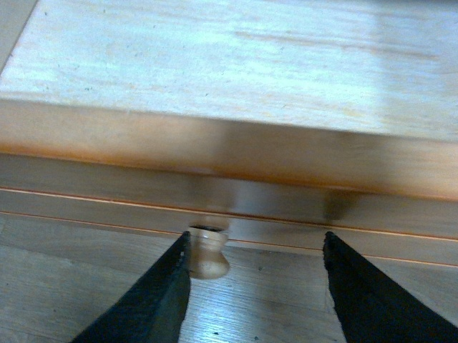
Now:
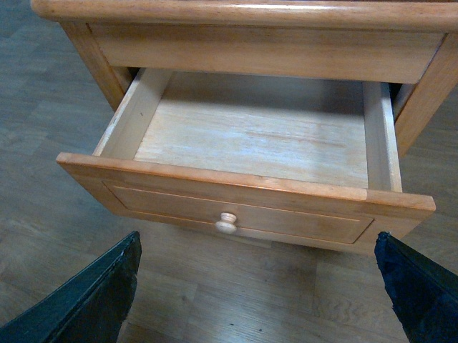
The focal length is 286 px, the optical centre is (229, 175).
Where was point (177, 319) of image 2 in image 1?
hidden
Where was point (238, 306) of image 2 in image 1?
[223, 307]
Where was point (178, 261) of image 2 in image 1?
[135, 249]
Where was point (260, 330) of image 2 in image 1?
[256, 338]
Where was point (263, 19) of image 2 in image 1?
out of view
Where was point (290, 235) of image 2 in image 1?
hidden
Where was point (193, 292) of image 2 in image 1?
hidden
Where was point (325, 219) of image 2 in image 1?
out of view
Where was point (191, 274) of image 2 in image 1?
hidden
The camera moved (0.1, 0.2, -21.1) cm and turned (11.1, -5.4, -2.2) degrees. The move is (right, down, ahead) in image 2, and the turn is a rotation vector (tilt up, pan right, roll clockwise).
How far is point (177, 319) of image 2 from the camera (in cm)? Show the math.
In image 1: hidden, so can't triangulate
Estimated depth: about 58.2 cm
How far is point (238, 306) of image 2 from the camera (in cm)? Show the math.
In image 1: (223, 307)
Lens distortion: small
Corrected for the turn = (223, 307) rotated by (-11.1, 5.4, 2.2) degrees = (244, 382)
Parallax in y = 382 - 306 = 76 px
Pixels from centre = 382 - 175 = 207 px
Depth = (focal length * move down - pixels from centre * move ahead) / parallax = (286 * 0.2 - 207 * (-21.1)) / 76 = (57.2 - (-4367.7)) / 76 = 4424.9 / 76 = 58.2 cm
